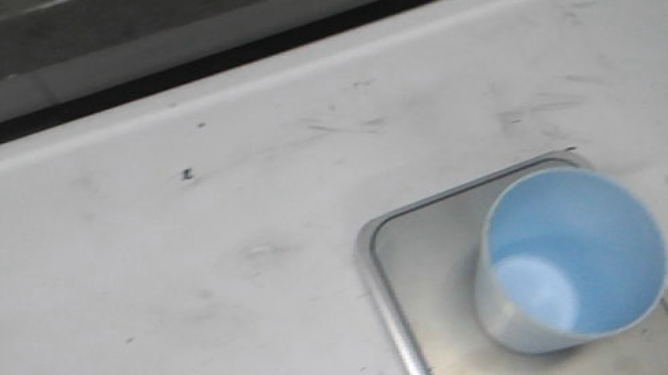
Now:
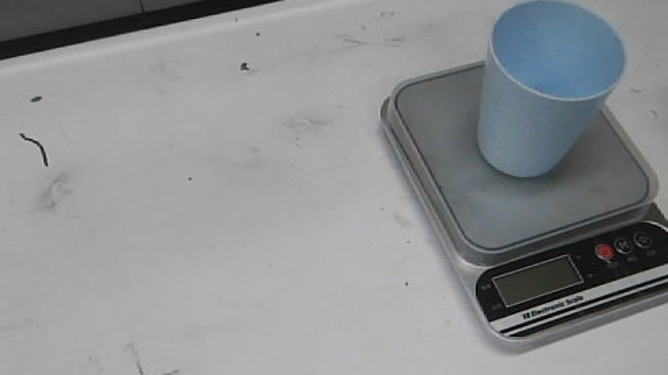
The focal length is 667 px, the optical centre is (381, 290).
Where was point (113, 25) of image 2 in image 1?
[23, 123]
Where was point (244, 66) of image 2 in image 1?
[187, 173]
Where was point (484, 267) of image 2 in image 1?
out of view
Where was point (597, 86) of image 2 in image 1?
[629, 275]
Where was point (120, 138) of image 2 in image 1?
[39, 290]
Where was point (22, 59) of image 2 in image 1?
out of view
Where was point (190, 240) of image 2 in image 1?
out of view
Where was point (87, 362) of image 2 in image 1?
out of view
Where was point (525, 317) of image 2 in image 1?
out of view
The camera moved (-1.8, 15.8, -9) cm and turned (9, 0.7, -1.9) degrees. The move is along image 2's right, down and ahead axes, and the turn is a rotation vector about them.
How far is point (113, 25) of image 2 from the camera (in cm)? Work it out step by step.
Same point in image 1: (23, 123)
Lens distortion: small
Without the rotation = (23, 123) rotated by (-9, -0.7, 1.9) degrees = (26, 219)
Shift in y = 219 - 25 = 194 px
Pixels from centre = 219 - 290 = -71 px
Depth = (focal length * move down - pixels from centre * move ahead) / shift = (667 * 15.8 - (-71) * (-9)) / 194 = (10538.6 - 639) / 194 = 9899.6 / 194 = 51.0 cm
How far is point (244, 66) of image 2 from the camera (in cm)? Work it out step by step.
Same point in image 1: (187, 173)
Lens distortion: small
Without the rotation = (187, 173) rotated by (-9, -0.7, 1.9) degrees = (183, 272)
Shift in y = 272 - 66 = 206 px
Pixels from centre = 272 - 290 = -18 px
Depth = (focal length * move down - pixels from centre * move ahead) / shift = (667 * 15.8 - (-18) * (-9)) / 206 = (10538.6 - 162) / 206 = 10376.6 / 206 = 50.4 cm
